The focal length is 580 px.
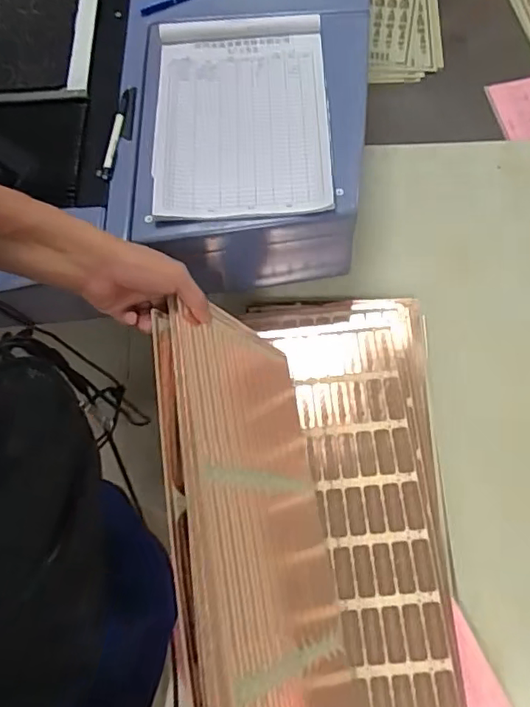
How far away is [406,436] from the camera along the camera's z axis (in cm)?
76.4

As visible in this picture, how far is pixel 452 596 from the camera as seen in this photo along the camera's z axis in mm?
699

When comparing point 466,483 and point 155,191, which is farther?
point 466,483

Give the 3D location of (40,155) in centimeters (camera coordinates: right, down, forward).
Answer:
(-28.6, -25.2, 73.1)

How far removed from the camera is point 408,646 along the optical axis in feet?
2.224

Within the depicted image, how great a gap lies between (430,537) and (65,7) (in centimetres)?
87.3

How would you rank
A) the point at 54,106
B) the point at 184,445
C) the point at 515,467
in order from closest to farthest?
1. the point at 184,445
2. the point at 54,106
3. the point at 515,467

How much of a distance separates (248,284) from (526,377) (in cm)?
43.4

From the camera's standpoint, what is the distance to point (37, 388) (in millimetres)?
449

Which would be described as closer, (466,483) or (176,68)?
(176,68)

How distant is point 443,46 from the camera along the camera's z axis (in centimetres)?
112.6

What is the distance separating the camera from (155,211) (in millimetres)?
671

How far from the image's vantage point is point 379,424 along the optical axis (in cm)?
77.4

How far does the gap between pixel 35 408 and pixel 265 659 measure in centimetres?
27.2

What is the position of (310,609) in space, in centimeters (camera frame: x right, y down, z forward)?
(5.5, 30.4, 70.6)

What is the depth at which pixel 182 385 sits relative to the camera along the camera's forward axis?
50.7 centimetres

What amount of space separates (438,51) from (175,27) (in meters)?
0.623

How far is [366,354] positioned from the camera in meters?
0.810

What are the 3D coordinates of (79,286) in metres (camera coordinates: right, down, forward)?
(-0.158, -0.057, 0.493)

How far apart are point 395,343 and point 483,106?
22.99 inches

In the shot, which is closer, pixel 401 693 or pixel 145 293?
pixel 145 293

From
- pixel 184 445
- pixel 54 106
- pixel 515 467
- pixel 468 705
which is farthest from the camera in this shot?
pixel 515 467

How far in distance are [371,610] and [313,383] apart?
0.936 ft
